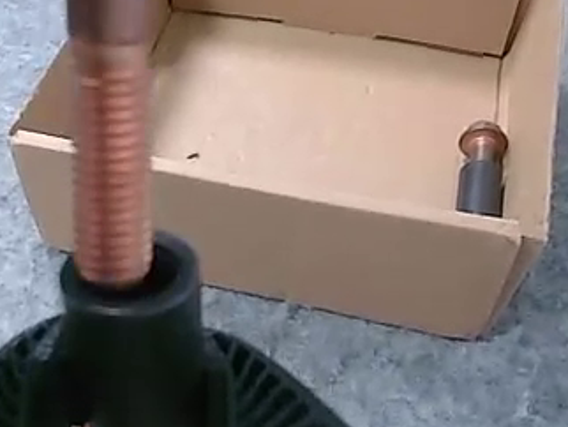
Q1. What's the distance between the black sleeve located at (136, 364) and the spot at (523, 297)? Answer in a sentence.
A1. The spot at (523, 297) lies at a distance from the black sleeve located at (136, 364) of about 9.7 in.

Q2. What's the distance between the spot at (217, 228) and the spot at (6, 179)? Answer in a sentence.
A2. The spot at (6, 179) lies at a distance from the spot at (217, 228) of about 5.0 in.

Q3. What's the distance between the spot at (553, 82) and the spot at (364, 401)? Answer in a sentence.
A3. The spot at (364, 401) lies at a distance from the spot at (553, 82) of about 5.5 in.

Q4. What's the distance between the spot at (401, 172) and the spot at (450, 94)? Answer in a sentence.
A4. The spot at (450, 94) lies at a distance from the spot at (401, 172) of about 2.4 in.

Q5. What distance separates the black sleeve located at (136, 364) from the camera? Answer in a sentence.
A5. The estimated depth of the black sleeve located at (136, 364) from the camera is 4.4 in.

